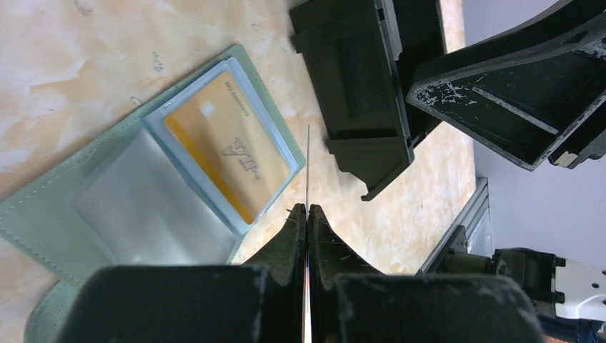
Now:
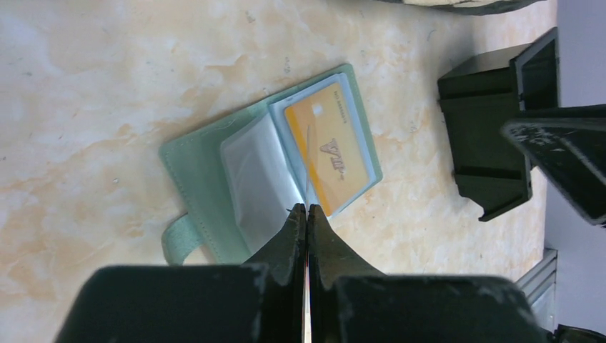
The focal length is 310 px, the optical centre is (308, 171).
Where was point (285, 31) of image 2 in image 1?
[143, 19]
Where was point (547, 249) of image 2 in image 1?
[479, 179]
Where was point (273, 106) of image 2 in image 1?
[148, 119]
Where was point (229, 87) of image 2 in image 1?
[78, 107]
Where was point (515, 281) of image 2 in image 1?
[456, 218]
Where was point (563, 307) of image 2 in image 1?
[498, 227]
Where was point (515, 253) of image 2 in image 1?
[452, 192]
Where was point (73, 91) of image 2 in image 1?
out of view
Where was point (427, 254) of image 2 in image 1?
[370, 222]
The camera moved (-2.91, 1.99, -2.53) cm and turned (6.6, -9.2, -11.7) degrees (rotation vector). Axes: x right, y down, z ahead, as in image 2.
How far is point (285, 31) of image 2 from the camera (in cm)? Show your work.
Same point in image 1: (143, 19)
Lens distortion: small
With the camera's turn undone = (143, 19) rotated by (-6.6, 9.2, 11.7) degrees = (235, 47)
Shift in x = 235 - 285 = -50 px
Pixels from centre = 235 - 308 = -73 px
Depth = (focal length * move right - pixels from centre * move ahead) / shift = (310 * (-2.91) - (-73) * (-2.53)) / (-50) = (-902.1 - 184.69) / (-50) = -1086.79 / (-50) = 21.7 cm
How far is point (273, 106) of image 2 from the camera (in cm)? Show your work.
Same point in image 1: (148, 119)
Lens distortion: small
With the camera's turn undone = (148, 119) rotated by (-6.6, 9.2, 11.7) degrees = (217, 133)
Shift in x = 217 - 273 = -56 px
Pixels from centre = 217 - 308 = -91 px
Depth = (focal length * move right - pixels from centre * move ahead) / shift = (310 * (-2.91) - (-91) * (-2.53)) / (-56) = (-902.1 - 230.23) / (-56) = -1132.33 / (-56) = 20.2 cm
